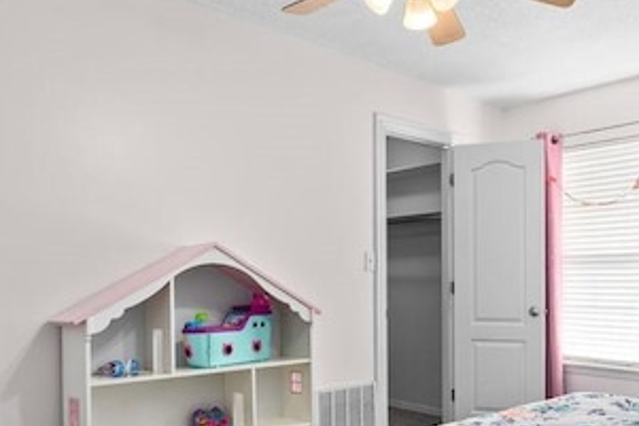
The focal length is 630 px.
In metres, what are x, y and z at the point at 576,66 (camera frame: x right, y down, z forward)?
(1.64, -0.94, 3.87)

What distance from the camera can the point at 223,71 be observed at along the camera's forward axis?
3549mm

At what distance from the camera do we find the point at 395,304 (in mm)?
5894

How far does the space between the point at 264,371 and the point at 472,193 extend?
1946 mm

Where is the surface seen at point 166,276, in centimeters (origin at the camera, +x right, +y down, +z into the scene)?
(-64, 29, 292)

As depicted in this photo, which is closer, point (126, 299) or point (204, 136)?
point (126, 299)

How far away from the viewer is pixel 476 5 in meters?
3.19

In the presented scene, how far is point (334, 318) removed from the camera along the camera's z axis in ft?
12.5

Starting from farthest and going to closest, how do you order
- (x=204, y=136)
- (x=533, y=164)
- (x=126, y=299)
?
(x=533, y=164) → (x=204, y=136) → (x=126, y=299)

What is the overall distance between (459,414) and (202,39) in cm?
289

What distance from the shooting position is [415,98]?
172 inches

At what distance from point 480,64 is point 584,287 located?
1678 millimetres

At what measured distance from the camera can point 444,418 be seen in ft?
14.9

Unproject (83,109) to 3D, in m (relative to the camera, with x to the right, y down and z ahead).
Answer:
(-1.00, -0.44, 3.14)

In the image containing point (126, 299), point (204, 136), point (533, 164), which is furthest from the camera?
point (533, 164)

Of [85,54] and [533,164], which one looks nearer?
[85,54]

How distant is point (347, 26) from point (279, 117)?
0.62 metres

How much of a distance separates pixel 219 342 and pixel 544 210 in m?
2.34

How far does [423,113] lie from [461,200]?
66cm

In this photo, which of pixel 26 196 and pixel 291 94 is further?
pixel 291 94

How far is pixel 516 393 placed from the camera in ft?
13.2

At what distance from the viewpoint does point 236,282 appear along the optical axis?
3.45 meters

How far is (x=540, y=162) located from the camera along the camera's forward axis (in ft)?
13.7
